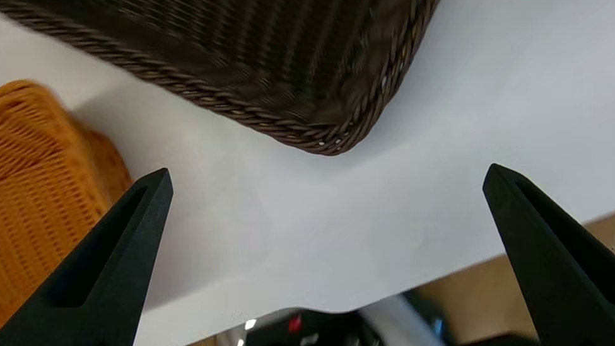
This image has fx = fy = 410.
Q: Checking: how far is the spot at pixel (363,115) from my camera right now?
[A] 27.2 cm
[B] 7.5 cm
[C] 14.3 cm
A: A
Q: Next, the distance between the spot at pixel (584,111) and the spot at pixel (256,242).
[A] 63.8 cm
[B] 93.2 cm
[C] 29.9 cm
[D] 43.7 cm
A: C
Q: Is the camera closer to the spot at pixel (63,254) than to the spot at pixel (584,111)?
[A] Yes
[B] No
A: B
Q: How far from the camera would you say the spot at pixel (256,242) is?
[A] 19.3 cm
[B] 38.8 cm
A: B
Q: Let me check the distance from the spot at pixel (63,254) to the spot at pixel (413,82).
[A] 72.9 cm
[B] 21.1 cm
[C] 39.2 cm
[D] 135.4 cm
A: C
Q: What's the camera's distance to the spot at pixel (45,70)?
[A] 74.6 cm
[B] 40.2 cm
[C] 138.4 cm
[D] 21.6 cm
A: B
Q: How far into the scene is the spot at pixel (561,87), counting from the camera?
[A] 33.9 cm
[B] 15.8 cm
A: A
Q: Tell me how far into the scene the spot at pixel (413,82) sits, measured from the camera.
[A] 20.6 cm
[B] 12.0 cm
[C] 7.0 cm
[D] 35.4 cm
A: D
